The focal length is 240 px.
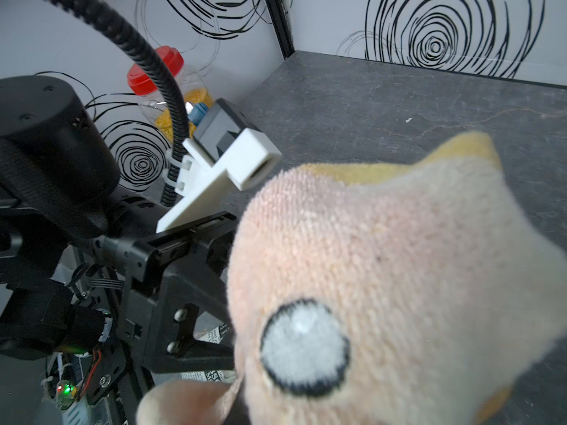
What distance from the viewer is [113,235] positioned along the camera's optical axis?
0.569ft

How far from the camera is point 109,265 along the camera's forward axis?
176 millimetres

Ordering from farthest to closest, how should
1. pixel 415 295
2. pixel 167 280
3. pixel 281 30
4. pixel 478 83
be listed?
pixel 281 30
pixel 478 83
pixel 167 280
pixel 415 295

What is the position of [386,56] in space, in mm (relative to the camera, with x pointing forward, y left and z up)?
(553, -242, 343)

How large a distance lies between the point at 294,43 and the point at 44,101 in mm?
752

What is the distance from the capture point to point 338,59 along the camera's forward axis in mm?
609

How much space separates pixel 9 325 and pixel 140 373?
0.547 feet

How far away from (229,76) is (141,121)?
0.865 ft

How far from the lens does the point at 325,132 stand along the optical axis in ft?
1.586

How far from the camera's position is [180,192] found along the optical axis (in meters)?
0.173

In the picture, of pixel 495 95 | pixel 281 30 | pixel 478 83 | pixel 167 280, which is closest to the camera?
pixel 167 280

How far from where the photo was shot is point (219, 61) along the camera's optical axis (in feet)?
2.126

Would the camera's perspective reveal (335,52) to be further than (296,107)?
Yes

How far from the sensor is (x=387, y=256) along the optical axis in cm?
5.3

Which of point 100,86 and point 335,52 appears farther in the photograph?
point 335,52

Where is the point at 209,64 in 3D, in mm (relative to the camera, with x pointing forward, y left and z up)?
(637, 197, 368)

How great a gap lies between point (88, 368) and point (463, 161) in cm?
53.1

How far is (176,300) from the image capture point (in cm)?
12.6

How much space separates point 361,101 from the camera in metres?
0.495

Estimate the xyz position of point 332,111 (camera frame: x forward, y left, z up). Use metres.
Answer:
(0.511, -0.106, 0.204)

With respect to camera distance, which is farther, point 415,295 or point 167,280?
point 167,280

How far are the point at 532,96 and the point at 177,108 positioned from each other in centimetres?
51.3

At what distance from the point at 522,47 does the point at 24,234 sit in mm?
670
